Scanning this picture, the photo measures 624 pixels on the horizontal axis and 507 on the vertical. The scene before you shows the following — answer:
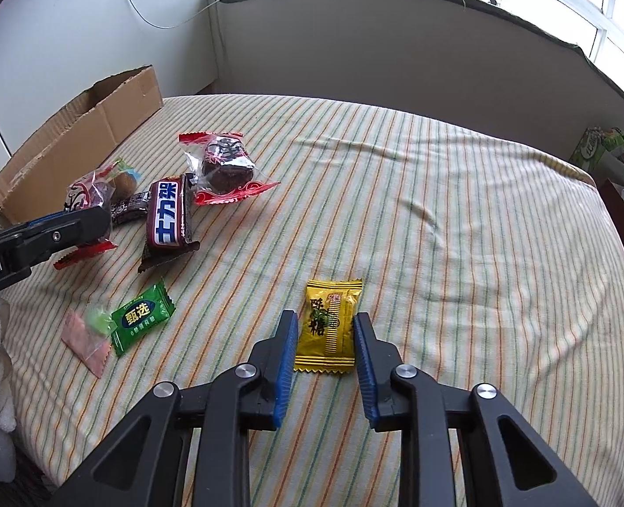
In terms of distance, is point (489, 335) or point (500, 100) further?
point (500, 100)

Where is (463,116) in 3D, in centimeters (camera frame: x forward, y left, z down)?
(55.5, -38.8, -35.6)

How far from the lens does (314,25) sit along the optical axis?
1.579 ft

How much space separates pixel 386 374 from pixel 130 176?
8.64 inches

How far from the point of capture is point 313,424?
0.100 m

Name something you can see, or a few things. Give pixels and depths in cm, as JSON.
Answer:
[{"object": "yellow candy", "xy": [330, 325], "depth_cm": 11.9}]

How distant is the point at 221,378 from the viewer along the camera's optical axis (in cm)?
7.2

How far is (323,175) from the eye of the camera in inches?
7.50

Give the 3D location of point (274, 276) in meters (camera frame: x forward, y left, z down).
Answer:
(0.144, 0.020, 0.012)

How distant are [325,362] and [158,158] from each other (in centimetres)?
22.5

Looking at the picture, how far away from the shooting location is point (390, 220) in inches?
6.54

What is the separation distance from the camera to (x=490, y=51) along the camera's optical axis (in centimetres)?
38.6

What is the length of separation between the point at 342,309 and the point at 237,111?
0.239 metres

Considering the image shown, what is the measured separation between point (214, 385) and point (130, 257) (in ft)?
0.422

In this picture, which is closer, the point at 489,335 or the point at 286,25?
the point at 489,335

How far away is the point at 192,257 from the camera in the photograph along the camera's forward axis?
0.151 metres

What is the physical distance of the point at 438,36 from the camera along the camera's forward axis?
41.4 centimetres

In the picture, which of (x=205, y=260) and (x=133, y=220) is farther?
(x=133, y=220)
